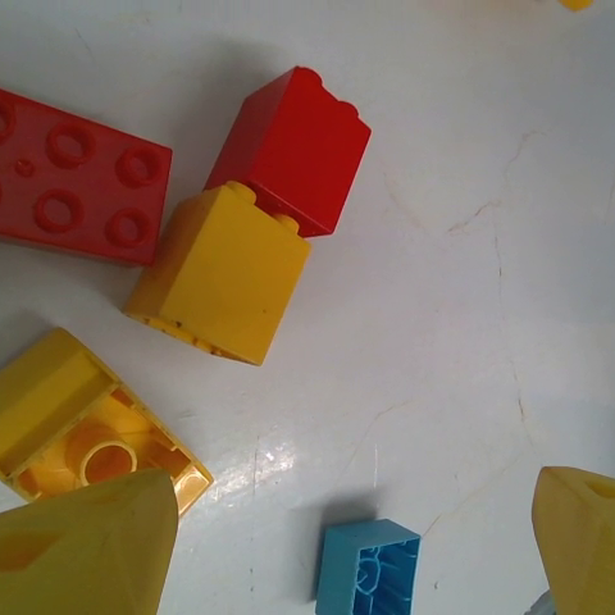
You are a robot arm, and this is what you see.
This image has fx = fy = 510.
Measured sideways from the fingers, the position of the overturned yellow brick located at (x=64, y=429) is 0.066 m to the left.
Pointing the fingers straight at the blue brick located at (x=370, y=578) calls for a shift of 0.008 m to the right and 0.104 m down.
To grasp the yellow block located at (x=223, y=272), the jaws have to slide left.
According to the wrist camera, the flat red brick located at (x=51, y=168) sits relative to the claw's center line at 0.051 m up.
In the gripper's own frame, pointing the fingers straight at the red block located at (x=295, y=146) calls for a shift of 0.016 m to the left and 0.051 m up.
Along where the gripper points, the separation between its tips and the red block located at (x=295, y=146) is 0.079 m.
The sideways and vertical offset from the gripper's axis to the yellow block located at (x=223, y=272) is 0.033 m to the left and 0.024 m up.
